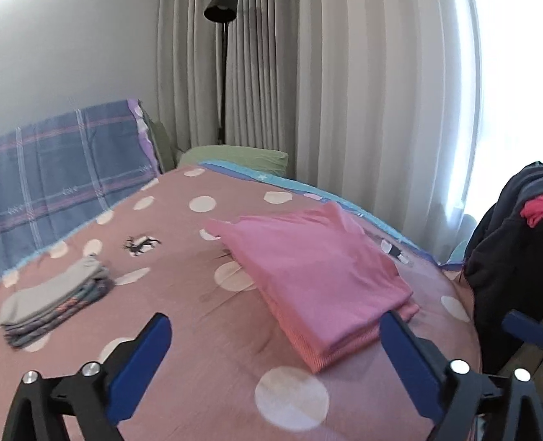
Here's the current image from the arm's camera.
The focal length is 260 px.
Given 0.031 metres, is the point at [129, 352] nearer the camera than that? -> no
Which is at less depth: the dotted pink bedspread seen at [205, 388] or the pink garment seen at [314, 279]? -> the dotted pink bedspread
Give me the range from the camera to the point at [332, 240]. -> about 0.398 metres
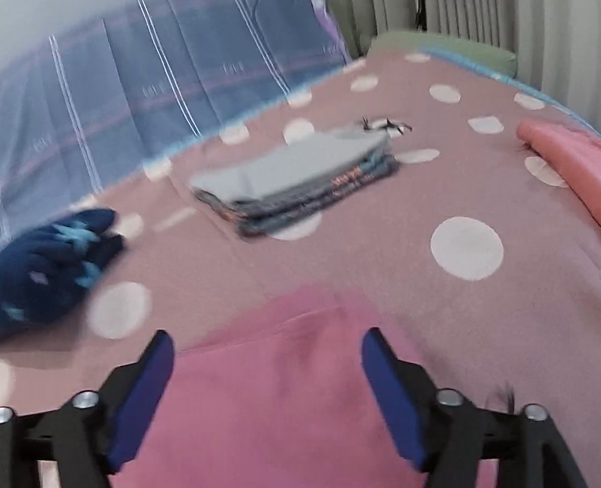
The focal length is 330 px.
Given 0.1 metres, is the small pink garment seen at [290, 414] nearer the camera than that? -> no
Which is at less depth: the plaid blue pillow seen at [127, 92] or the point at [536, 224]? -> the point at [536, 224]
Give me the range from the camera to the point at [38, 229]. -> about 0.275 metres
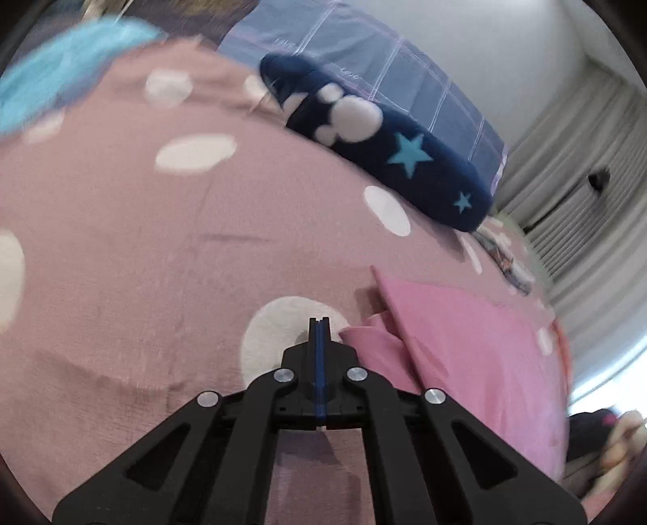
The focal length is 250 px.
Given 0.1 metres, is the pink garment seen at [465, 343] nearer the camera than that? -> no
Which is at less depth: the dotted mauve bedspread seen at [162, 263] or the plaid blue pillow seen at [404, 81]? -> the dotted mauve bedspread
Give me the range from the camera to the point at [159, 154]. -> about 0.149 metres
